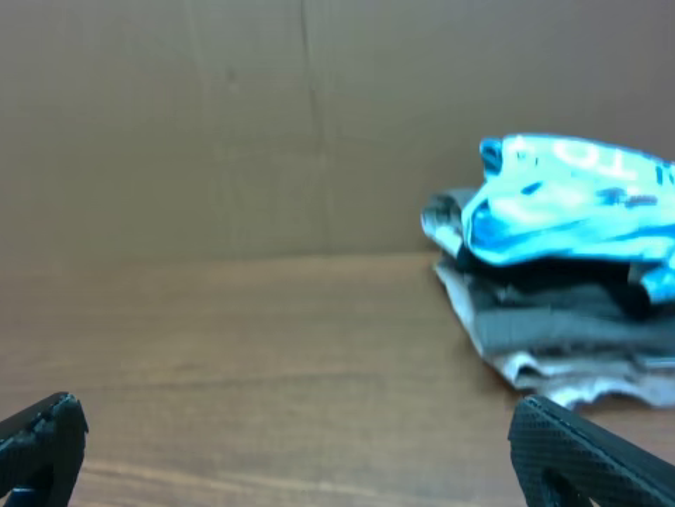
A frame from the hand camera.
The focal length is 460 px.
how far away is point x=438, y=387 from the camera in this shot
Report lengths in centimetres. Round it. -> Somewhere near 39 cm.
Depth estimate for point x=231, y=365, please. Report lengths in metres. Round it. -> About 0.44 m from the camera.
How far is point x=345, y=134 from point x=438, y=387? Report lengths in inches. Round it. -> The distance is about 13 in.
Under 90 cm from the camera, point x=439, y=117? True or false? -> true
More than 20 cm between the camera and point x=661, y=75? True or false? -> true
